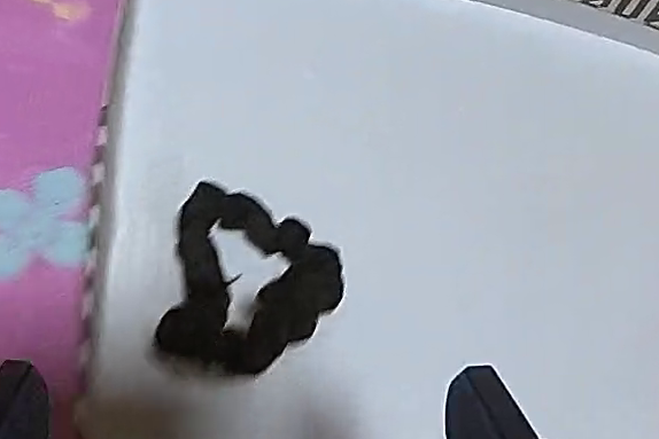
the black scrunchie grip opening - 44 mm
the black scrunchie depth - 195 mm
